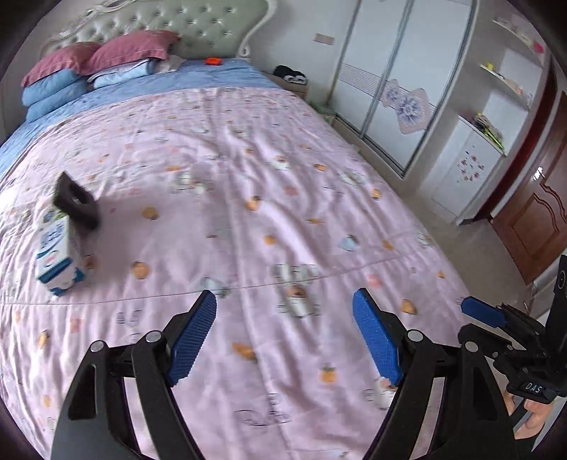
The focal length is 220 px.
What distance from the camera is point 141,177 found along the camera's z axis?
247 mm

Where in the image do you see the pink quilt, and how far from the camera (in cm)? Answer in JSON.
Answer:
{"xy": [283, 177], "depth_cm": 29.8}

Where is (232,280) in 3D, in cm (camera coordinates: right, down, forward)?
(-4.6, 3.8, 18.4)

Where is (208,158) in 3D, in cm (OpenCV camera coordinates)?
(-11.4, -11.7, 29.6)

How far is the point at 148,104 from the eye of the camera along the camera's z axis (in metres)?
0.42

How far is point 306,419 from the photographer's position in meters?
0.12

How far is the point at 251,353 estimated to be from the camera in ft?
0.48

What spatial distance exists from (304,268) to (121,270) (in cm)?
17.9

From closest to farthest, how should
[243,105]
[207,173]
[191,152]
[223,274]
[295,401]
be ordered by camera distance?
[295,401] < [223,274] < [207,173] < [191,152] < [243,105]

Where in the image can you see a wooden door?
[535, 212]

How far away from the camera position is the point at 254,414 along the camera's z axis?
0.378 ft

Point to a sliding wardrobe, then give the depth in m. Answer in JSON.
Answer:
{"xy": [397, 88], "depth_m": 1.154}

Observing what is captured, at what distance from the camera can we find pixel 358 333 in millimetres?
170

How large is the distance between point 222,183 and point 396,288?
9.67 inches

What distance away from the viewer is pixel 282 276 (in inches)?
7.70

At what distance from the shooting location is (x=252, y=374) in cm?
13.6

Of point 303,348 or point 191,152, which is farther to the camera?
point 191,152

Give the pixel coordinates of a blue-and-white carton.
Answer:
(60, 257)

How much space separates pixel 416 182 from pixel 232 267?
5.195ft

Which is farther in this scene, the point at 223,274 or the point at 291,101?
the point at 291,101

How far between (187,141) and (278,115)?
23.8 cm
